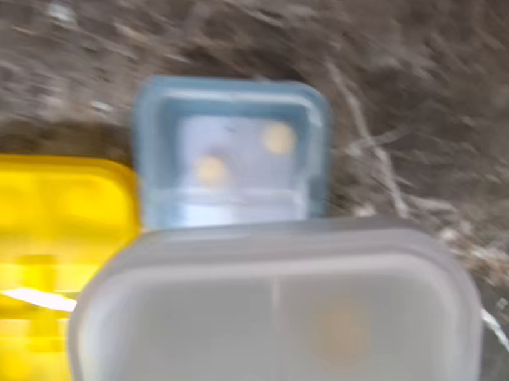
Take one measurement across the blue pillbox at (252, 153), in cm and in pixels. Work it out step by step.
Real size ≈ 6.9 cm
Edges: (134, 153), (328, 153)
Size in the image = 328 − 134 = 194 px
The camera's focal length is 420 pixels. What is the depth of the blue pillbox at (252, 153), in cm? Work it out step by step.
Distance = focal length × real size / size in the image = 420 × 6.9 / 194 = 14.9 cm
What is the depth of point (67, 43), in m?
0.152
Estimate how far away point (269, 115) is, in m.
0.149
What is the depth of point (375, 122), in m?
0.175
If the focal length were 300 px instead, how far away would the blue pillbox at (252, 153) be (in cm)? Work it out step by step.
Distance = focal length × real size / size in the image = 300 × 6.9 / 194 = 10.7 cm
